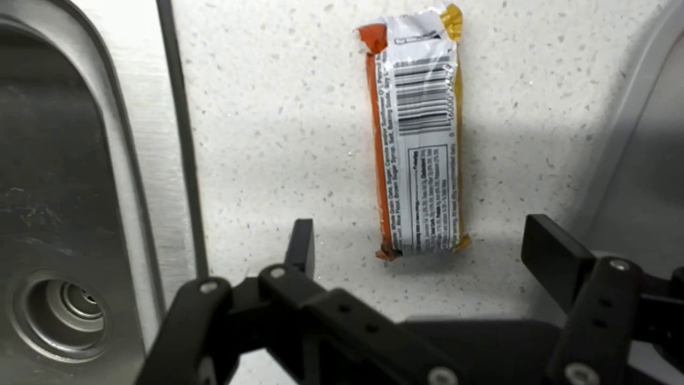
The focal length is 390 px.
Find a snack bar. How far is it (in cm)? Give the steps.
Pixel: (419, 144)
Edges: (374, 136), (460, 129)
Apparent size = √((460 − 374)² + (136 − 129)²) = 86 px
True size ≈ 3.9 cm
Distance from the camera = focal length × true size ÷ apparent size = 390 × 3.9 ÷ 86 = 17.7 cm
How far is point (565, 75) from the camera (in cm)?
18.8
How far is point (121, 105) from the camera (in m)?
0.205
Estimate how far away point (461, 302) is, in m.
0.232
